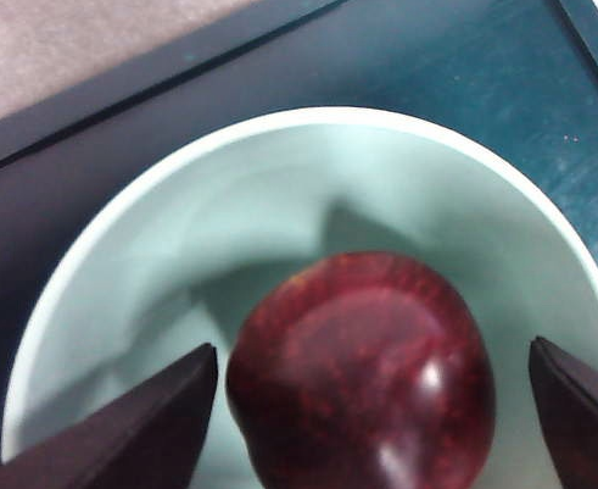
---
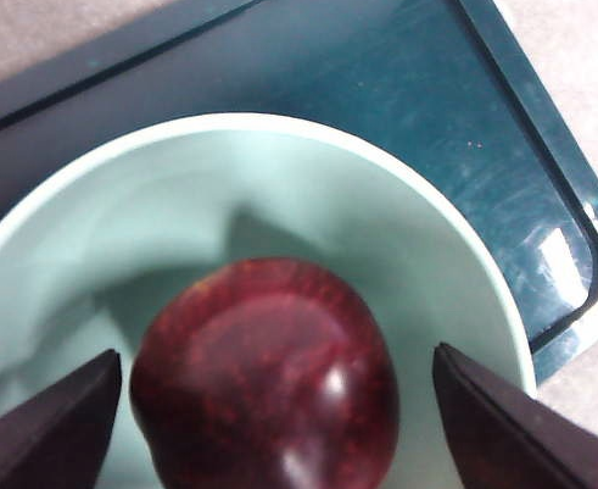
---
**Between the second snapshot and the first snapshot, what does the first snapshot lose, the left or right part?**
Right

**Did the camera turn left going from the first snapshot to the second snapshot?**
No

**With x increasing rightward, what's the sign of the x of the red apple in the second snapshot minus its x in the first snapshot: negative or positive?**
Negative

